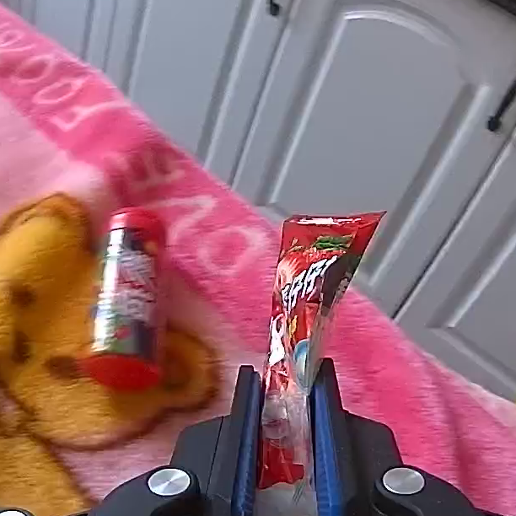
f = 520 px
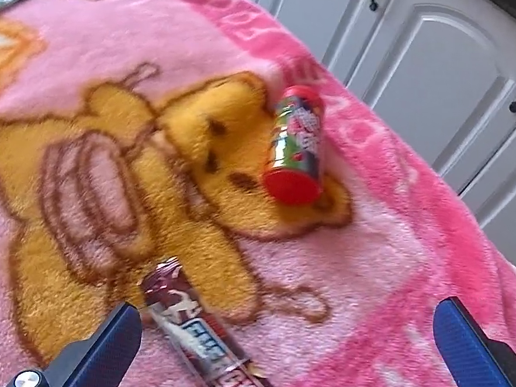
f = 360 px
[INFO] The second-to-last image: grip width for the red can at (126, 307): 1.1 inches
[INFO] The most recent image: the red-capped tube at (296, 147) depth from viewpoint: 7.9 inches
